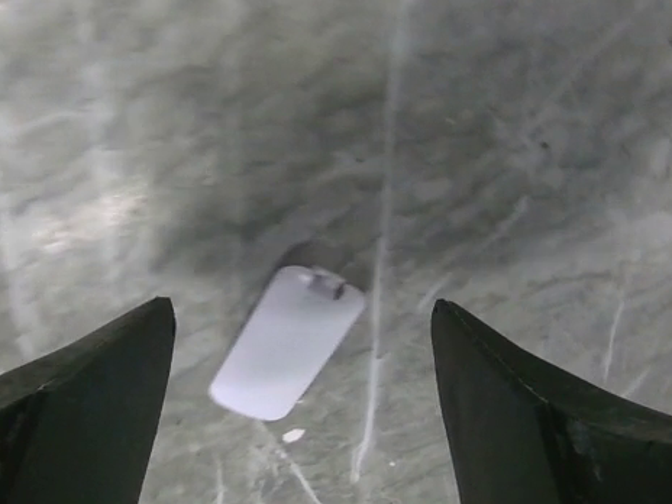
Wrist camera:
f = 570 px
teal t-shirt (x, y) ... teal t-shirt not found
